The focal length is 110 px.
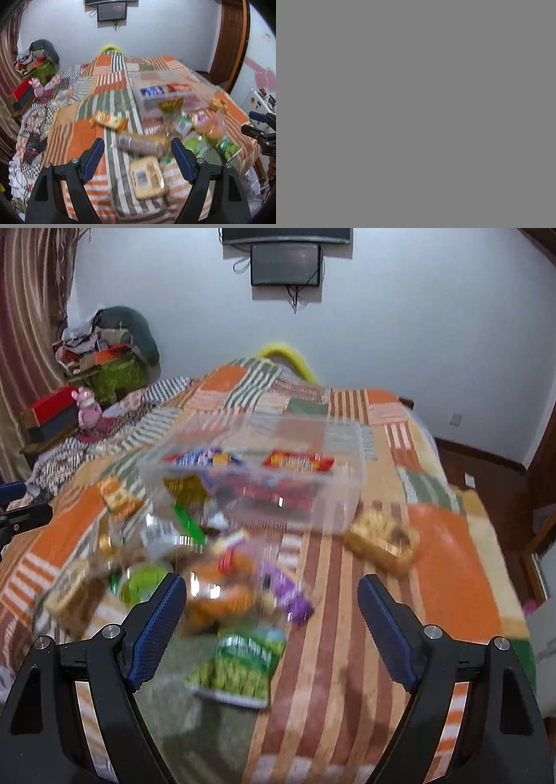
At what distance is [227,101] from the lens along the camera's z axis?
1.096 feet

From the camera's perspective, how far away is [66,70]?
846 mm

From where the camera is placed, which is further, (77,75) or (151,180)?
(77,75)

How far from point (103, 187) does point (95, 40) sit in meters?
1.686

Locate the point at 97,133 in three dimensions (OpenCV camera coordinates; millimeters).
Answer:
(-110, 60, 265)

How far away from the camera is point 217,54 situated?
1540 mm

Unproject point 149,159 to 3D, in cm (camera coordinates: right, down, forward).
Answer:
(2.0, 8.6, 17.5)

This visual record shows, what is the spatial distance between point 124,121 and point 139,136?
9.2cm

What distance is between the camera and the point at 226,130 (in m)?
0.228

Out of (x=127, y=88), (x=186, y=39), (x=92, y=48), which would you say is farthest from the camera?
(x=186, y=39)

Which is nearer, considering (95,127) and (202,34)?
(95,127)

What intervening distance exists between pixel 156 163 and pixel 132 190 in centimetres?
7.7

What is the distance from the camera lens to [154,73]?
366 millimetres

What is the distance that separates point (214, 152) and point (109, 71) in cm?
69.0

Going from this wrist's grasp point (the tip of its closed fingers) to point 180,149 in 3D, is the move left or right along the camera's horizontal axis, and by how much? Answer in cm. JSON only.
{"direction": "right", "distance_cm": 3.8}

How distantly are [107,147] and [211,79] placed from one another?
8.190 ft

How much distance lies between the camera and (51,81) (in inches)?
32.74

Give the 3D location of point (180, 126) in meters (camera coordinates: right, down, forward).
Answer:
(0.086, 0.032, 0.203)

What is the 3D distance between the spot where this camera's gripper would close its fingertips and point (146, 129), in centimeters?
13.5

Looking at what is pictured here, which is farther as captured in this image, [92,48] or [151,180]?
[92,48]

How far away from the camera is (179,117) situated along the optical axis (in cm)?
23.4

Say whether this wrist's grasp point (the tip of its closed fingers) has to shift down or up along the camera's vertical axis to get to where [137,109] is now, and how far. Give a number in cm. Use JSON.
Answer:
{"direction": "up", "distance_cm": 4.1}

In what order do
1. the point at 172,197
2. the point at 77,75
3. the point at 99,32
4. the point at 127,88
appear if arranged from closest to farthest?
the point at 172,197 → the point at 127,88 → the point at 77,75 → the point at 99,32

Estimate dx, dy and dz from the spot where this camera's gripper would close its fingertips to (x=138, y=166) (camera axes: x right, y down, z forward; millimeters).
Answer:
(-1, 64, 41)

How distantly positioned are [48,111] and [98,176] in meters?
0.603

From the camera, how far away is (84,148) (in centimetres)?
23.9

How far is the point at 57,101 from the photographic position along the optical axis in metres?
0.554
